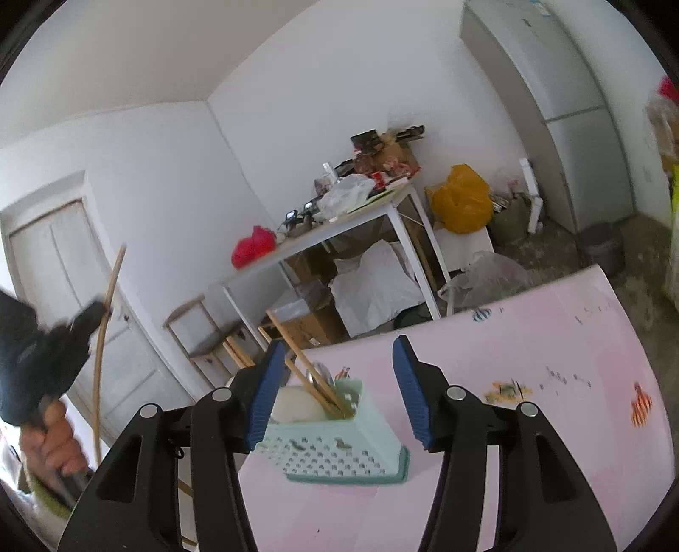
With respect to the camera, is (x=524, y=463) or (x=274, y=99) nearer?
(x=524, y=463)

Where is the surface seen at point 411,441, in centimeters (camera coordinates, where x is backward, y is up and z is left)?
(-28.3, -20.8, -9.8)

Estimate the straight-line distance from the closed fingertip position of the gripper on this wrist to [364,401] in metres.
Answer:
0.127

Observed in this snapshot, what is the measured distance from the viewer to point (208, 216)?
6.996ft

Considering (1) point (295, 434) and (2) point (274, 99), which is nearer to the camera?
(1) point (295, 434)

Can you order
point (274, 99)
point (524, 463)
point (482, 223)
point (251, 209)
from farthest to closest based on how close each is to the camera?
point (251, 209), point (274, 99), point (482, 223), point (524, 463)

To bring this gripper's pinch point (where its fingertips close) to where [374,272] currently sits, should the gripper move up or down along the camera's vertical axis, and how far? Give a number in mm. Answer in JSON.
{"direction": "up", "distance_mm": 86}

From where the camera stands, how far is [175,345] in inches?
63.00

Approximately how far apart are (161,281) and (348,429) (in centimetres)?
194.8

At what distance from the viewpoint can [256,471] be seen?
0.337 m

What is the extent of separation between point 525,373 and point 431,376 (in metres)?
0.298

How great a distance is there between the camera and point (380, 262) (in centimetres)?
156.7

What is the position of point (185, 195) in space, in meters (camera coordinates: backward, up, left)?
(-1.963, 0.755, 1.339)

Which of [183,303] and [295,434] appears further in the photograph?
[183,303]

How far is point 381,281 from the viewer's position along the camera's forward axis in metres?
1.574

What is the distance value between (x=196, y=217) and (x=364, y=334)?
171.2cm

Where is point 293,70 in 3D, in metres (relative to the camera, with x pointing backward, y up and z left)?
(-1.841, 1.976, 0.405)

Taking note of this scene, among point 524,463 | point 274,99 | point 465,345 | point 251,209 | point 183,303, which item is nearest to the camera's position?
point 524,463

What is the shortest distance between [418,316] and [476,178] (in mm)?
1026

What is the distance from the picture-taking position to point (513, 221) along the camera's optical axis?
145.2 centimetres

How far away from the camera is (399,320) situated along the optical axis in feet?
5.013

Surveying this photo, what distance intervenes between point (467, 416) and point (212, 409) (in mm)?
78

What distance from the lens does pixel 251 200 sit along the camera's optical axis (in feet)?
8.664

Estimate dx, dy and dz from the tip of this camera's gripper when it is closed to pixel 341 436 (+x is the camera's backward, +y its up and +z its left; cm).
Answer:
(-8.4, -10.8, -0.4)

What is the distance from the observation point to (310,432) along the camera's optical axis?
0.223 m

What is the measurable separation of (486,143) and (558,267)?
109.5 cm

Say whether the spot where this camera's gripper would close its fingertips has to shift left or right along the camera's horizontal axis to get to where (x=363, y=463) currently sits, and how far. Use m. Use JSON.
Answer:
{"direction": "right", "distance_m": 0.028}
